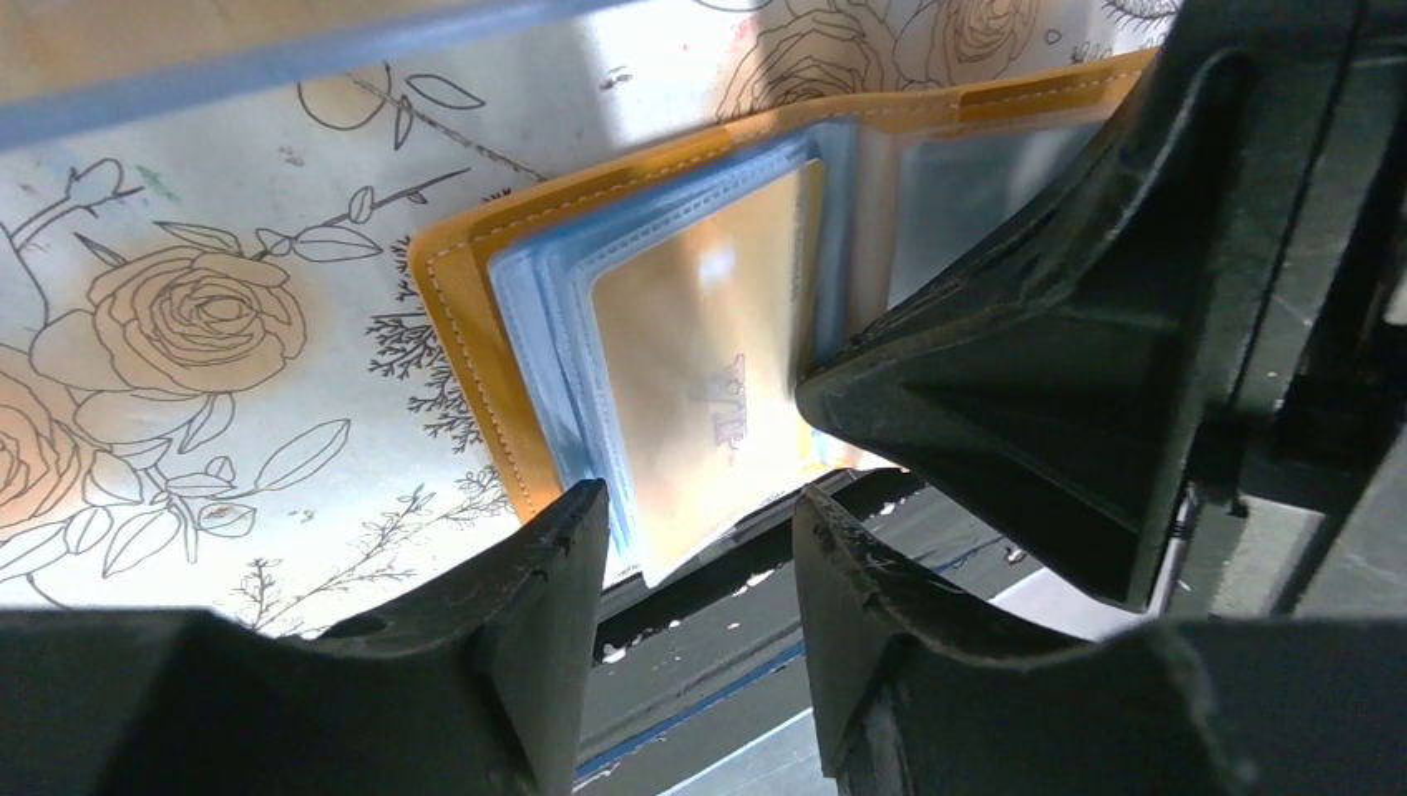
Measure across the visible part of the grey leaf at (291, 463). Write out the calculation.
Actual span ~ 2.0 cm
Edge pixels: (256, 487), (349, 425)
Span in the image = sqrt((349 - 256)**2 + (487 - 425)**2) = 112 px
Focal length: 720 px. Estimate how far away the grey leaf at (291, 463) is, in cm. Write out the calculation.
Distance from the camera = focal length * actual span / span in the image = 720 * 2.0 / 112 = 12.9 cm
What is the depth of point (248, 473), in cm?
12.5
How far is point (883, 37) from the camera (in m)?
0.13
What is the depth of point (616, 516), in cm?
15.6
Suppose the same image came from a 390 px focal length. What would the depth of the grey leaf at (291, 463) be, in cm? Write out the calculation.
Distance from the camera = focal length * actual span / span in the image = 390 * 2.0 / 112 = 7.0 cm
